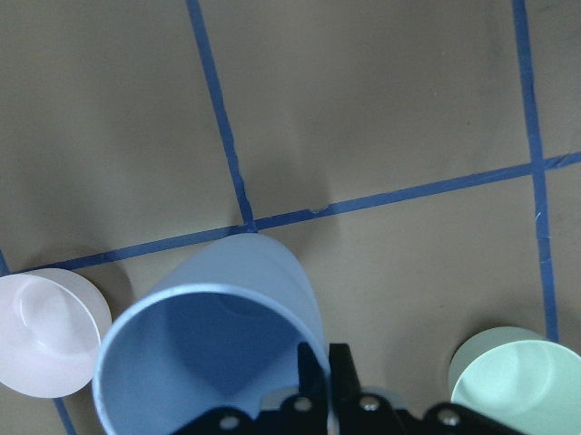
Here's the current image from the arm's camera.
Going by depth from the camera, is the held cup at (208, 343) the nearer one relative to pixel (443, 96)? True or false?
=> true
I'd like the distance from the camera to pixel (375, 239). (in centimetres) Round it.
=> 37 cm from the camera.
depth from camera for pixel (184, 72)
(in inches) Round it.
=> Roughly 13 in from the viewpoint.
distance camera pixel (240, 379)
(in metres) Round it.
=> The camera is 0.20 m from pixel (240, 379).
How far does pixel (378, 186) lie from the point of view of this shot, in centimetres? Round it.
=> Its depth is about 35 cm.
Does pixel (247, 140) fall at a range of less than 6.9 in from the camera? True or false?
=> false
